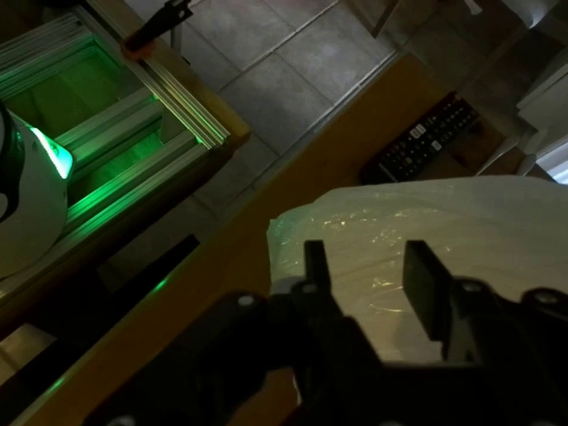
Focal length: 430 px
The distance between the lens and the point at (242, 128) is 58 centimeters.
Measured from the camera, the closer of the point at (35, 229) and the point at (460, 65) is the point at (35, 229).
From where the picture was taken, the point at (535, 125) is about 170 centimeters away.
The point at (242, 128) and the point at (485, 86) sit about 151 centimeters from each other.
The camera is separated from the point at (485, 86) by 175 centimeters.
